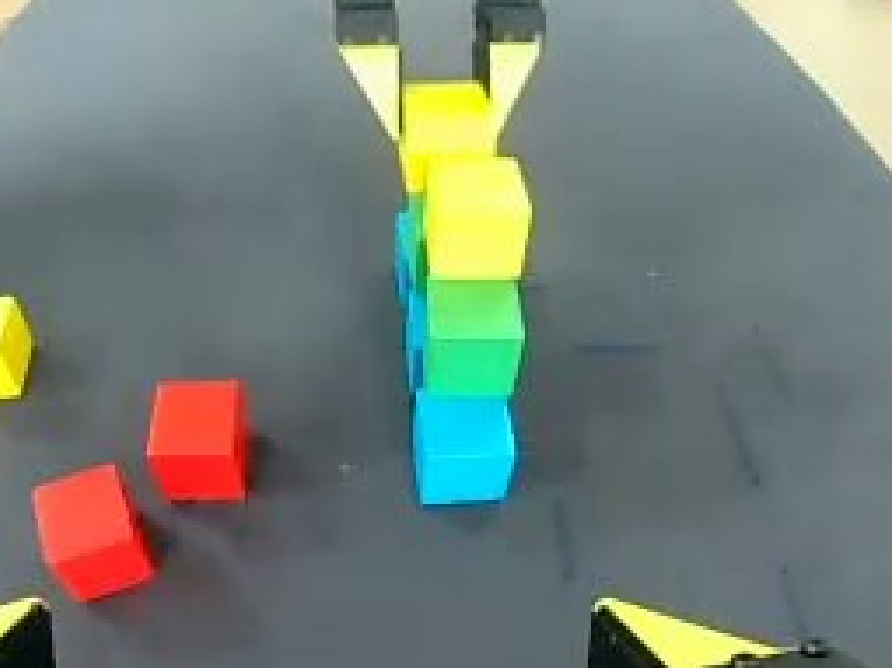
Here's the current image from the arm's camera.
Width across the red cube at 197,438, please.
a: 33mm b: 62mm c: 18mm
a: 33mm
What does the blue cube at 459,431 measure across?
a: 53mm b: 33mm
b: 33mm
